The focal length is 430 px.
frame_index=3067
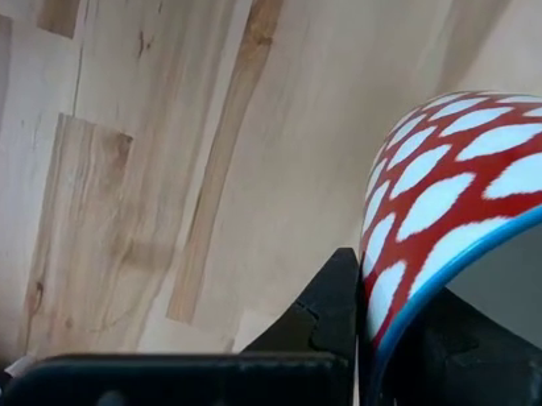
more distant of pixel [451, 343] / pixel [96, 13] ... pixel [96, 13]
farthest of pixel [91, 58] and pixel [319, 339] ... pixel [91, 58]
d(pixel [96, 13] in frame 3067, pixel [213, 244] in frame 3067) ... 5.4 inches
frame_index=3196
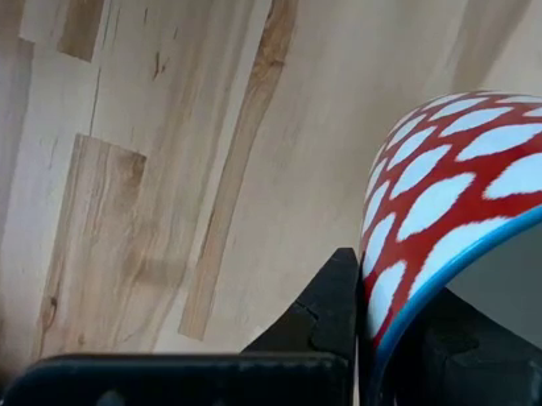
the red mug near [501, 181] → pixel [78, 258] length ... 10.3 inches
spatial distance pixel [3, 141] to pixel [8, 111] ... 0.7 inches
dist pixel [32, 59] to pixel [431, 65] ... 8.6 inches
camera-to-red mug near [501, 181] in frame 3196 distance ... 2.5 inches
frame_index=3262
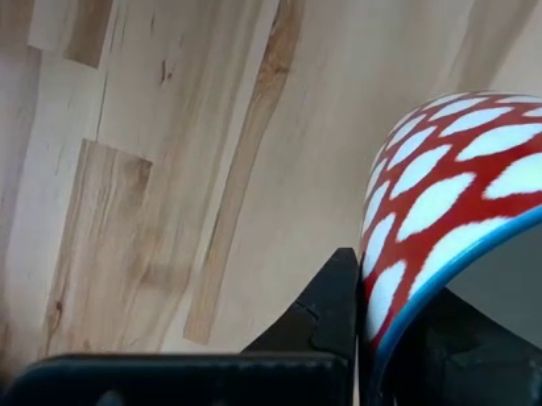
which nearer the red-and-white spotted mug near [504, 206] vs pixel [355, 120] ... the red-and-white spotted mug near [504, 206]
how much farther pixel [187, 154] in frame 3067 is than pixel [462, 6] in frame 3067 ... 1.9 inches
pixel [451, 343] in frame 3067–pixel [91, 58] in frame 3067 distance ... 9.5 inches
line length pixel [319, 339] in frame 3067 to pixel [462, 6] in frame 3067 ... 7.7 inches
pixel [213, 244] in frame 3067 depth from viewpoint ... 9.9 inches
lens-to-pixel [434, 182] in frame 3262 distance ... 3.0 inches
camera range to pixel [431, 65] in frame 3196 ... 8.1 inches
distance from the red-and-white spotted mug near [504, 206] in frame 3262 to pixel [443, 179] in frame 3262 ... 0.7 inches
